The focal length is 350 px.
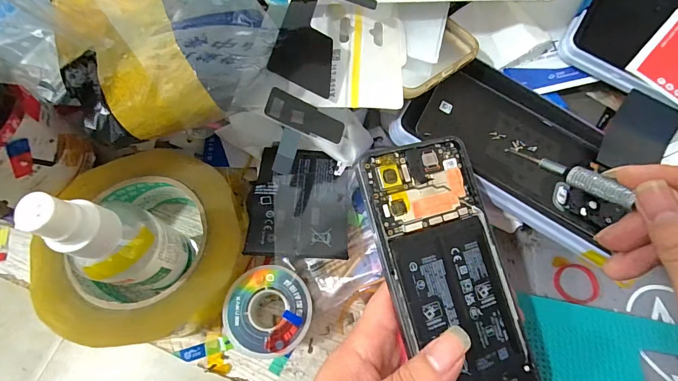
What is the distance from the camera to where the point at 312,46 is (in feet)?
0.663

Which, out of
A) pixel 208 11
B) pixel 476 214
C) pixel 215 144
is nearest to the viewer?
pixel 208 11

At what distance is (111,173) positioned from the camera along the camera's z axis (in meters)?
0.222

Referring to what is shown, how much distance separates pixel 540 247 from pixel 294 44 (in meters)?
0.232

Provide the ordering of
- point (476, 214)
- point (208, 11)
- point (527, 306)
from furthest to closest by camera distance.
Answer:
point (527, 306)
point (476, 214)
point (208, 11)

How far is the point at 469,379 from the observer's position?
0.638ft

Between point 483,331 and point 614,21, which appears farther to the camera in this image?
point 614,21

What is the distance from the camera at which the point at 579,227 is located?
9.29 inches

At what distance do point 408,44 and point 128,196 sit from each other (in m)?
0.221

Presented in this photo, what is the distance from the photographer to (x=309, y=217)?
0.231 m

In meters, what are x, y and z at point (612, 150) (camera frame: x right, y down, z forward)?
(0.203, -0.030, 0.261)

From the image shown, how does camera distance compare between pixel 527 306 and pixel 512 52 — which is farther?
pixel 512 52

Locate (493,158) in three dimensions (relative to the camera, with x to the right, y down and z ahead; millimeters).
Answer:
(109, -23, 247)

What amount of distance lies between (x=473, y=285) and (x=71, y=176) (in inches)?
10.43

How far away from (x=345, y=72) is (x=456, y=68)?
80 millimetres

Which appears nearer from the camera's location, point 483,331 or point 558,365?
point 483,331

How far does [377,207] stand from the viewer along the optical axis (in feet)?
0.653

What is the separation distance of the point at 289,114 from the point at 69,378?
1066mm

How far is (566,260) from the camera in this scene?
26.6 centimetres

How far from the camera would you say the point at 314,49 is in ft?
0.664

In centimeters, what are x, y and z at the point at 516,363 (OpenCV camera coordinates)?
(10.2, 10.0, 20.6)

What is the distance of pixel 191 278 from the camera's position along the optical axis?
8.10 inches

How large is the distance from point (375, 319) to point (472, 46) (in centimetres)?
20.1
